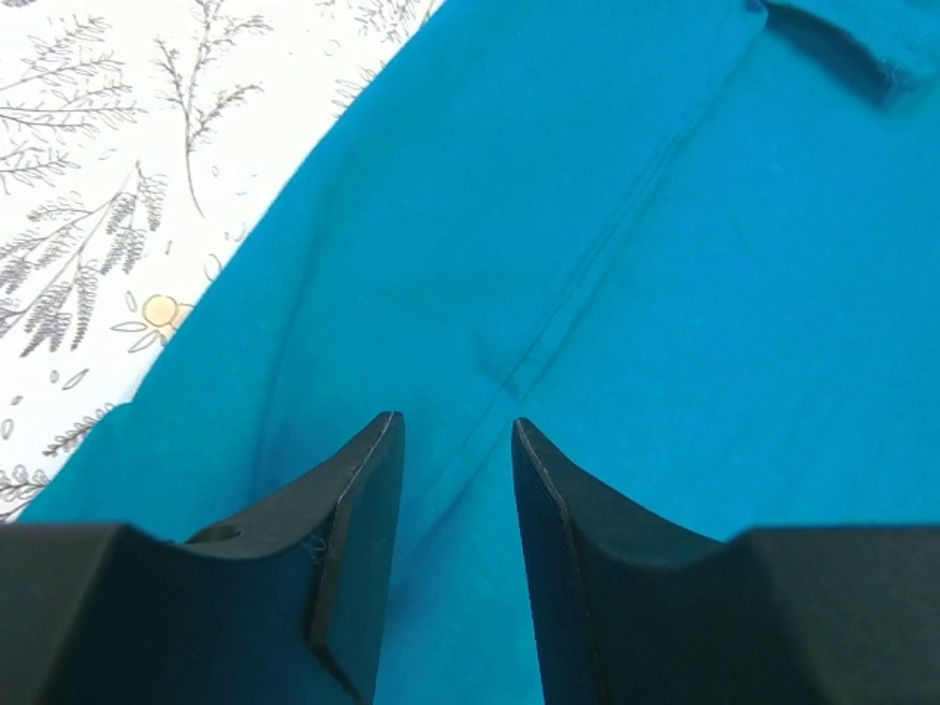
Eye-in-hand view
- Work out how far left or right the teal cloth at pixel 638,226 is from the claw. Measure in centimetres.
- Something like 6.9 cm right.
- Along the approach direction, how far must the gripper still advance to reach the teal cloth at pixel 638,226, in centimetres?
- Still 9.7 cm.
